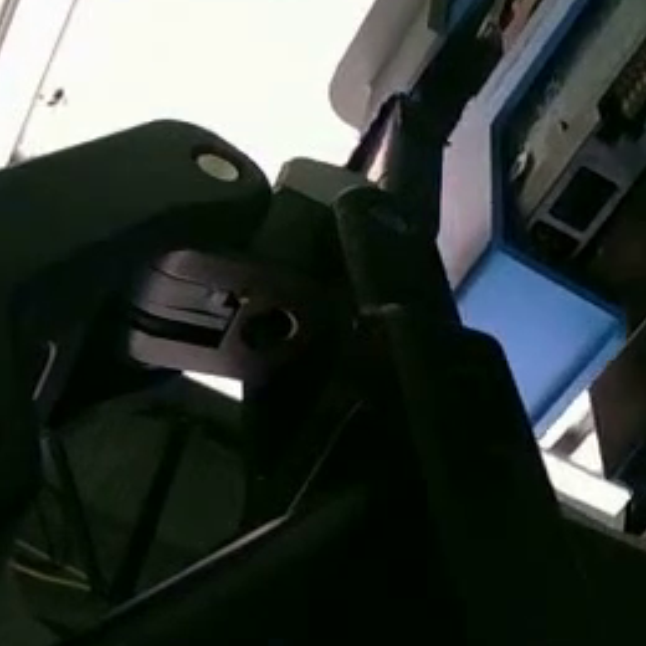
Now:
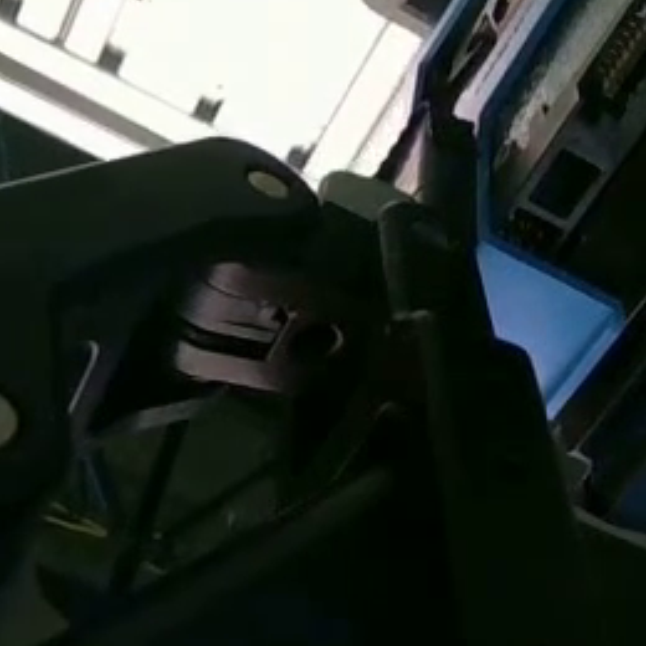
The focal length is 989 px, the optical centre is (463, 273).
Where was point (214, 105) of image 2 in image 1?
hidden
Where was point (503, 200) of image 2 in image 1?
moved
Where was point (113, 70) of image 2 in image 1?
hidden
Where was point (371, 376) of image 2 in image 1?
on the gripper
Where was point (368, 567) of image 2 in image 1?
on the gripper
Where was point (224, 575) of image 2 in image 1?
on the gripper
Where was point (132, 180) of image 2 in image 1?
on the gripper
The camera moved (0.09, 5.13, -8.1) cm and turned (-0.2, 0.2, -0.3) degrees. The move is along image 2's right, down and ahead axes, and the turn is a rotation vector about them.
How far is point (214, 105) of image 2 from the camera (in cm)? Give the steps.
Match in image 1: hidden, so can't triangulate
Depth by eye ≈ 38.7 cm
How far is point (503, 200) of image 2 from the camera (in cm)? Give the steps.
Match in image 1: it moved, so can't triangulate
Depth by eye ≈ 13.4 cm
